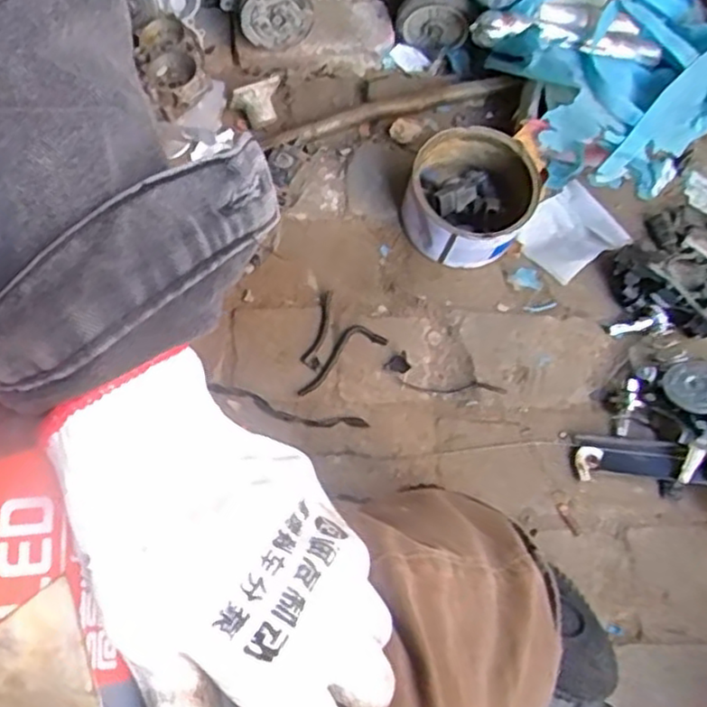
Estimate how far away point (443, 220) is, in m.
0.848
